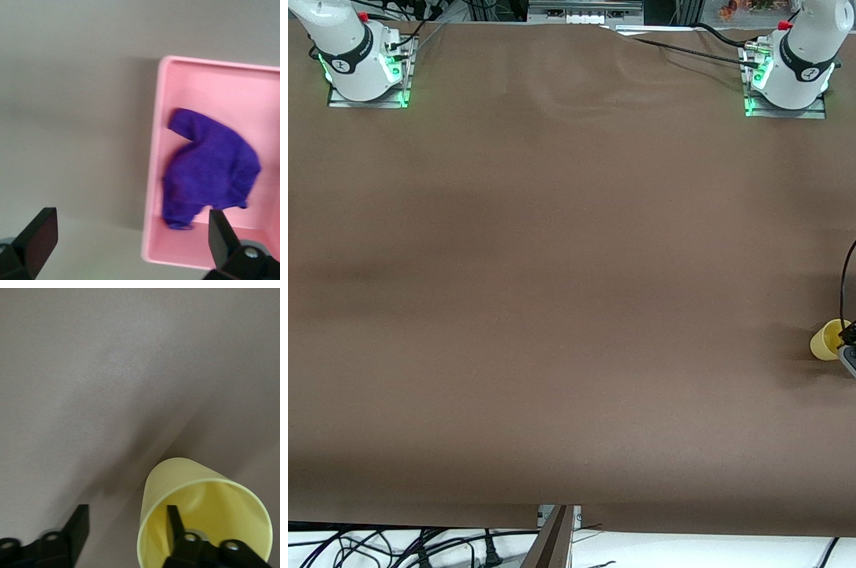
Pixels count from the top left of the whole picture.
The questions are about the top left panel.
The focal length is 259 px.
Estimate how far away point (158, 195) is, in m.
0.47
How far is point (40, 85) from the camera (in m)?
0.44
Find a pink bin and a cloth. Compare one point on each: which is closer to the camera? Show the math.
Pink bin: pixel (154, 160), depth ≈ 36.1 cm
Cloth: pixel (209, 174), depth ≈ 42.4 cm
Depths: 36.1 < 42.4
Answer: pink bin
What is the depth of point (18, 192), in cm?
51.1
